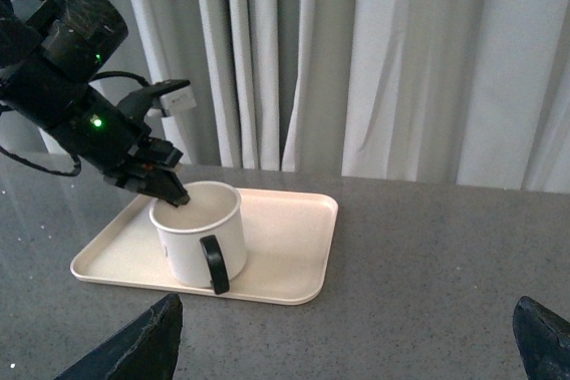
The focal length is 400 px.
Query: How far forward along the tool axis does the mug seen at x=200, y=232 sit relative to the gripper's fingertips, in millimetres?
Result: 264 millimetres
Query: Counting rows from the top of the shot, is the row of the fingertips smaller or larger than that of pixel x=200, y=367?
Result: smaller
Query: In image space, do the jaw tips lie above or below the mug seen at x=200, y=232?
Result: below
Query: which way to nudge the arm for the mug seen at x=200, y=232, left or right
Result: left
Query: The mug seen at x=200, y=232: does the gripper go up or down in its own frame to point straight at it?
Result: down
